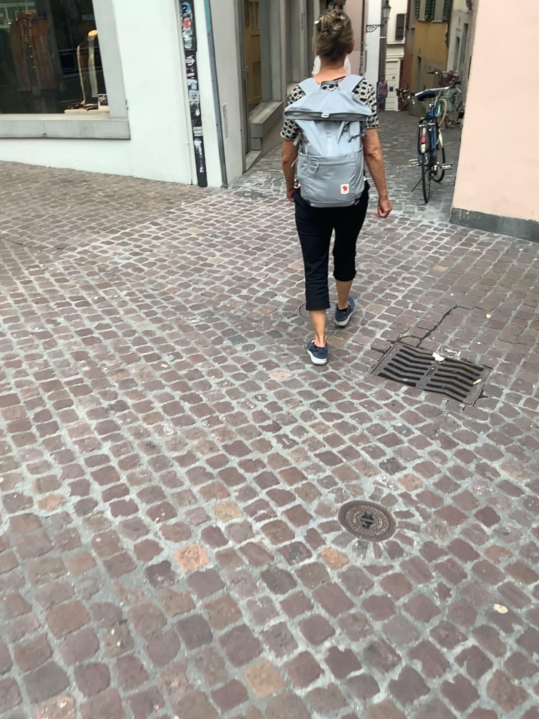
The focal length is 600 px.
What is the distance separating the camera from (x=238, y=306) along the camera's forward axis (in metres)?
3.65

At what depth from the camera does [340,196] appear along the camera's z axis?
105 inches

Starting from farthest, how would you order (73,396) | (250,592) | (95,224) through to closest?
(95,224) > (73,396) > (250,592)

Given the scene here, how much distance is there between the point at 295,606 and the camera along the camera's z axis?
1771 mm

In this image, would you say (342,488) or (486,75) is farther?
(486,75)

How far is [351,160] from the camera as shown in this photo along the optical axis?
8.56 ft

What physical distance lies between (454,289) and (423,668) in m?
2.70

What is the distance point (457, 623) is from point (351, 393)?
1265 millimetres

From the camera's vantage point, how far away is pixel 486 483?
233cm

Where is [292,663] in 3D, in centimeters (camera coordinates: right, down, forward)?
(6, 84, 161)

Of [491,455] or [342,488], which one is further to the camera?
[491,455]

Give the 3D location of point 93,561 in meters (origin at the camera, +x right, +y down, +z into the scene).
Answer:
(-0.55, 0.66, 1.87)

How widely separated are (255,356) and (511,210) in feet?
8.66

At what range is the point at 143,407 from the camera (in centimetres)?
264

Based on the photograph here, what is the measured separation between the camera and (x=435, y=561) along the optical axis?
1968 mm

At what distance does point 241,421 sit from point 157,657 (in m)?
1.14

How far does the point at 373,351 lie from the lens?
10.6ft

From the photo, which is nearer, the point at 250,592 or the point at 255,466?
the point at 250,592

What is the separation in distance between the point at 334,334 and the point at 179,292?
105 cm

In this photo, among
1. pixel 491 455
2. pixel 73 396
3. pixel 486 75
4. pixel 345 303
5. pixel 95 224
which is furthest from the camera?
pixel 95 224

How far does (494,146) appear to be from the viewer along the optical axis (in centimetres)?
447

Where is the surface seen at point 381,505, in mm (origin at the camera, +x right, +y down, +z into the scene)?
(418, 566, 2197)

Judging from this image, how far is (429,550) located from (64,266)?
3073 millimetres
